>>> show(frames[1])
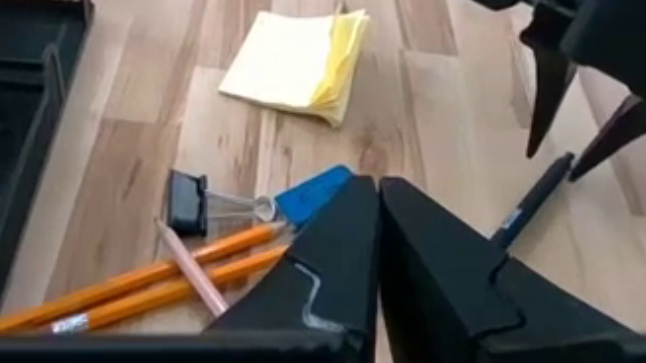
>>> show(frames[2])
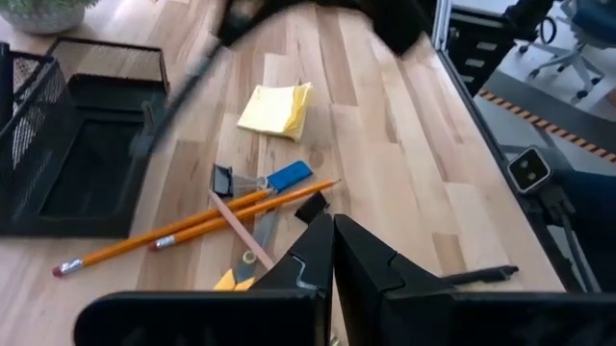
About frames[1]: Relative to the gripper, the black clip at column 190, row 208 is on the left.
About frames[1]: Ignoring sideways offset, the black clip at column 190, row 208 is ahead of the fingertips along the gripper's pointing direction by 6.9 in.
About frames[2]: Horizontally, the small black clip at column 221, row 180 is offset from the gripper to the left.
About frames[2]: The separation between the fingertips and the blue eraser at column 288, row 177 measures 8.4 in.
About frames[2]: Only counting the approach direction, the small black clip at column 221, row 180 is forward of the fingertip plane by 7.2 in.
